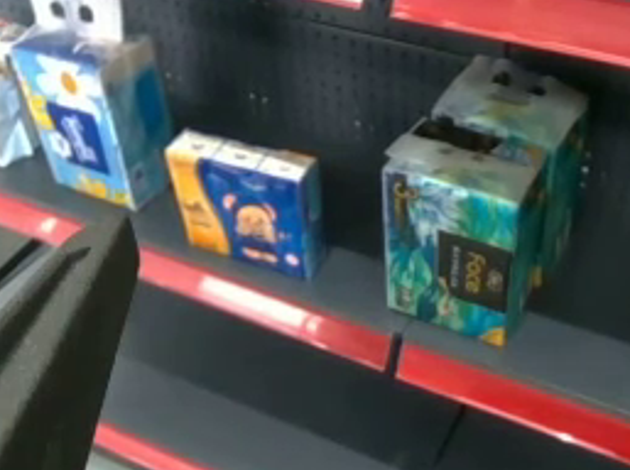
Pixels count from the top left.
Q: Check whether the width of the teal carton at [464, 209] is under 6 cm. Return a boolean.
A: False
